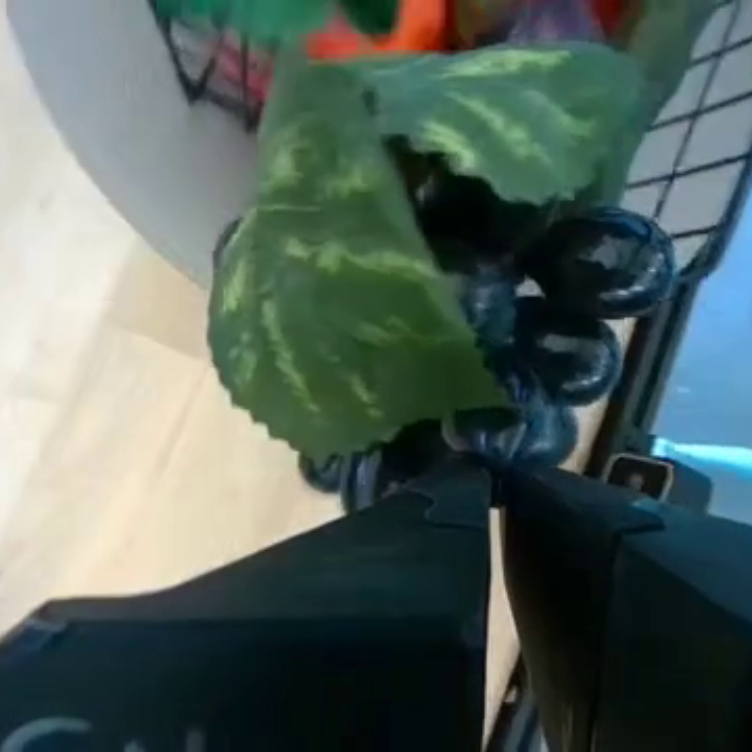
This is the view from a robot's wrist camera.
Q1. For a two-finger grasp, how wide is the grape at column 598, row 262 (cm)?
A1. It measures about 2.5 centimetres.

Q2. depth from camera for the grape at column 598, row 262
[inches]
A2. The depth is 4.4 inches.

